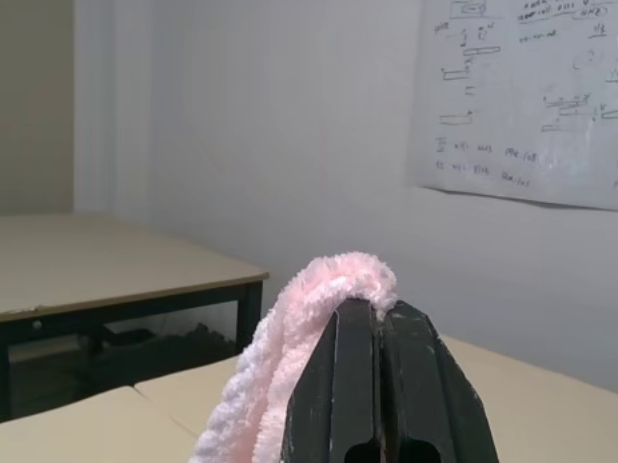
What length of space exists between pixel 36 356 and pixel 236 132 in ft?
3.810

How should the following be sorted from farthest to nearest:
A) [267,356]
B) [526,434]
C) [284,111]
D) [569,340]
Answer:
[284,111], [569,340], [526,434], [267,356]

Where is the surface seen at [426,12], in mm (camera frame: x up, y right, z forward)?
(579, 312, 1427)

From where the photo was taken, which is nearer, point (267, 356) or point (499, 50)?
point (267, 356)

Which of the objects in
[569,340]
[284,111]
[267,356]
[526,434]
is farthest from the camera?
[284,111]

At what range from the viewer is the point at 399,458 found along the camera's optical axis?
0.078 m

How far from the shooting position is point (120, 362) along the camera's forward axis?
1.876 m

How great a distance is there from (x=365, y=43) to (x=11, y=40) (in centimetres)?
135.3

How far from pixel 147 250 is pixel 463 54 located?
103.3 centimetres

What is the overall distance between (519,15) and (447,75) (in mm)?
216

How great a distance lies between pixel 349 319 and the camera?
11.2 centimetres

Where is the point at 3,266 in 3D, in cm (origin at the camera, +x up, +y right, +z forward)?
(-8.5, -73.7, 127.7)

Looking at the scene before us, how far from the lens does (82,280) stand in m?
1.209

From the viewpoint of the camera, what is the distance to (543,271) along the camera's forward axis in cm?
127.7

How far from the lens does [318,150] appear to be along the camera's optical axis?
171.3cm

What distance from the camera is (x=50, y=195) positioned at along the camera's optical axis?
2.184 metres

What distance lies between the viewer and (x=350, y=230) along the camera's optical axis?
5.441 ft

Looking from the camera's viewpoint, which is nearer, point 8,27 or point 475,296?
point 475,296

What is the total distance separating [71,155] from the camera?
87.26 inches

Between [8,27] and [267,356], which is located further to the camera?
[8,27]

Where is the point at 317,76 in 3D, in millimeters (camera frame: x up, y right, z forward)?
(483, 26, 1687)

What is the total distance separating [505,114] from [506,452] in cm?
90.5

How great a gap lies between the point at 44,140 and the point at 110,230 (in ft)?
1.946
